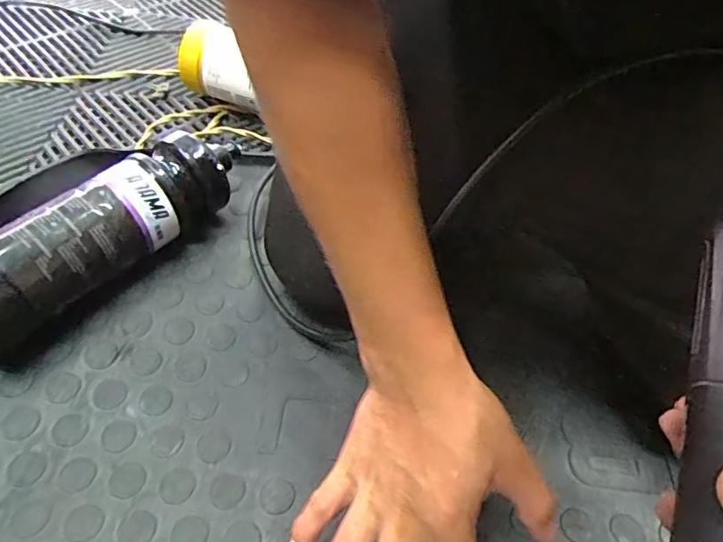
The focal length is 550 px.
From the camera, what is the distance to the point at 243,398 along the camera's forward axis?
1.426ft

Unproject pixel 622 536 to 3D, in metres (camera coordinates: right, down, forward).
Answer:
(0.183, 0.186, 0.385)

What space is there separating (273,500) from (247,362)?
0.371 feet

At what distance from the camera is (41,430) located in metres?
0.403

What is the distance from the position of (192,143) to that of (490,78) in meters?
0.262

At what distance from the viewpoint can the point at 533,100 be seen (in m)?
0.389

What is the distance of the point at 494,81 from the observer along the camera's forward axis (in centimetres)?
38.6

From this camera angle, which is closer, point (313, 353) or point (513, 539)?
point (513, 539)

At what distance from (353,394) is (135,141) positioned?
389 millimetres

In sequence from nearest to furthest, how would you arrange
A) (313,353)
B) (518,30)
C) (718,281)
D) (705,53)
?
(718,281)
(705,53)
(518,30)
(313,353)

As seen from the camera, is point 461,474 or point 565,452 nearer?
point 461,474

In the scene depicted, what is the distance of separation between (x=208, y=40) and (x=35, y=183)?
243mm

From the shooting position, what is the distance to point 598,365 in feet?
1.500

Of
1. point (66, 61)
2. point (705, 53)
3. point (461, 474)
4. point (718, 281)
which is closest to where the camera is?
point (718, 281)

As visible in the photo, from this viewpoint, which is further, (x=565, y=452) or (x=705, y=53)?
(x=565, y=452)

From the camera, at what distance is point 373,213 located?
29.1cm

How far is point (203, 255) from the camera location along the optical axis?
51.1 cm

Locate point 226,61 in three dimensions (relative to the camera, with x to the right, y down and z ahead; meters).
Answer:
(-0.149, -0.232, 0.603)

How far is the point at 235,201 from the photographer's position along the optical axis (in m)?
0.547

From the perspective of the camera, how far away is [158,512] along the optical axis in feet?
1.239

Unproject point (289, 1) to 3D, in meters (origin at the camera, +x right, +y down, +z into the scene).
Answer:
(-0.034, -0.127, 0.256)

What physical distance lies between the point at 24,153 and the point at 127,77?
0.171 m

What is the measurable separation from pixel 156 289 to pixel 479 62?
322 mm
